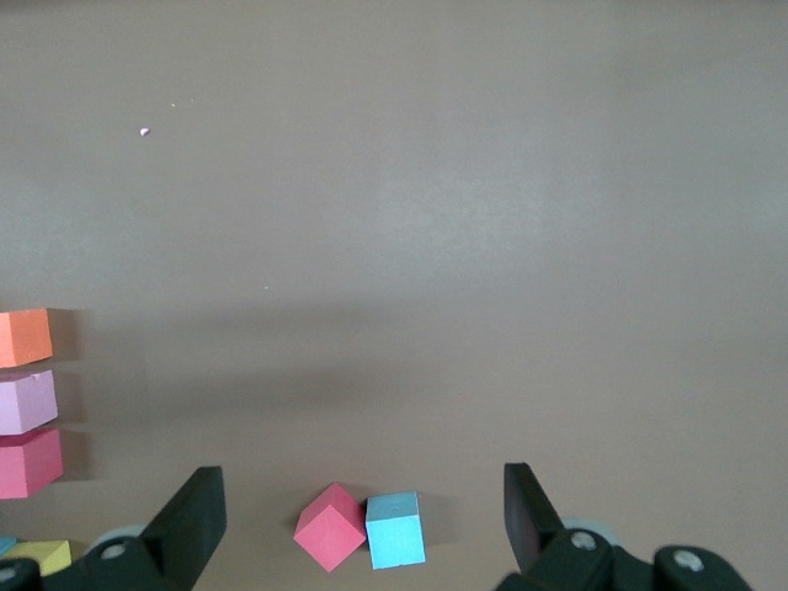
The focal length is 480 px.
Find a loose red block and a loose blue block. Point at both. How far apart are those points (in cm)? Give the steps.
Loose red block: at (329, 526), depth ~ 54.1 cm
Loose blue block: at (394, 531), depth ~ 54.6 cm
Gap across the image ~ 7.5 cm
Depth gap = 54.6 - 54.1 = 0.5 cm
Total distance = sqrt(gap across the image**2 + depth gap**2) = sqrt(7.5**2 + 0.5**2) = 7.5 cm
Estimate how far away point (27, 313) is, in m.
0.537
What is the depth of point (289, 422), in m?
0.587
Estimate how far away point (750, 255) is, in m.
0.582
